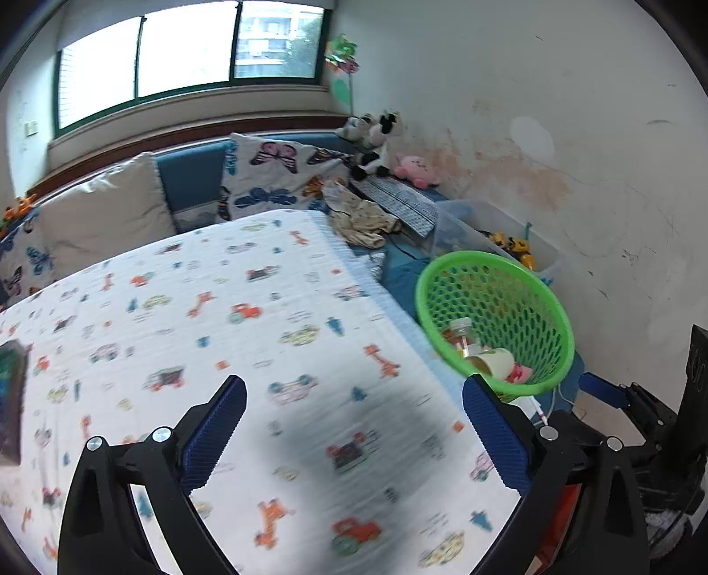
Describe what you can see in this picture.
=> A table covered with a white cloth printed with cars and giraffes stands in front of a blue seat with cushions, stuffed toys and a green basket, below a window.
What's the depth to the green perforated basket near 527,283? Round it.
=> 17 inches
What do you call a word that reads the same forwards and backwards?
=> It is called a palindrome.
From the camera, how far is the surface at 220,209? Round it.
=> 41 inches
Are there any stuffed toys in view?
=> Yes, there are.
